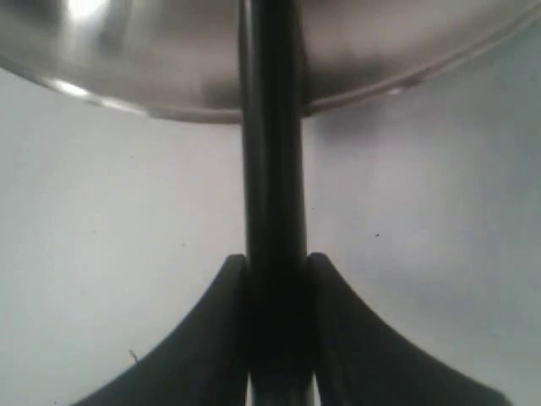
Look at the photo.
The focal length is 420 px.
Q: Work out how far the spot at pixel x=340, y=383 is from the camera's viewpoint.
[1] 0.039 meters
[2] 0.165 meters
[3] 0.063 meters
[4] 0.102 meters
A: [3]
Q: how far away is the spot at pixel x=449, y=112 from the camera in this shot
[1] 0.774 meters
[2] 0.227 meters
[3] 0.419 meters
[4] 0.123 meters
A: [4]
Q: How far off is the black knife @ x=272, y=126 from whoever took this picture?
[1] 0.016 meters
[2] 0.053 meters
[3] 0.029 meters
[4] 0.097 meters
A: [4]
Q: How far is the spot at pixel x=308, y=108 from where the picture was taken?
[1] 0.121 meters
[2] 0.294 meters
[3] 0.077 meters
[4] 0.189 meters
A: [1]
